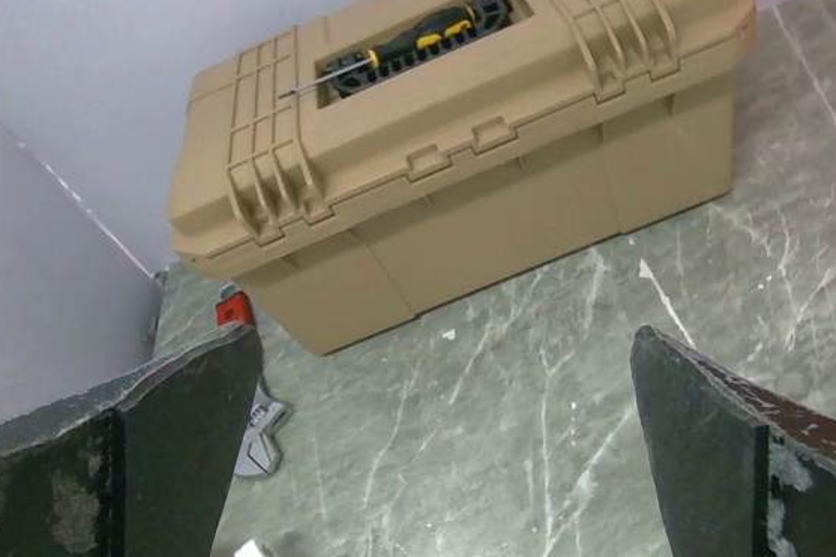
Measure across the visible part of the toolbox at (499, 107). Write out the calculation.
True span ≈ 43.3 cm
Edges: (171, 240), (754, 6)
Apparent span = √((754 − 171)² + (240 − 6)²) = 628 px
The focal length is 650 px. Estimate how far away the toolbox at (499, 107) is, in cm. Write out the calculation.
Distance = focal length × true span / apparent span = 650 × 43.3 / 628 = 44.8 cm
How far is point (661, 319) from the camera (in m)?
0.513
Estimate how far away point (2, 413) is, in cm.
51.7
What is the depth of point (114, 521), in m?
0.089
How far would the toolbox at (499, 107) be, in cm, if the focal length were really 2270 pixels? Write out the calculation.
Distance = focal length × true span / apparent span = 2270 × 43.3 / 628 = 156.5 cm
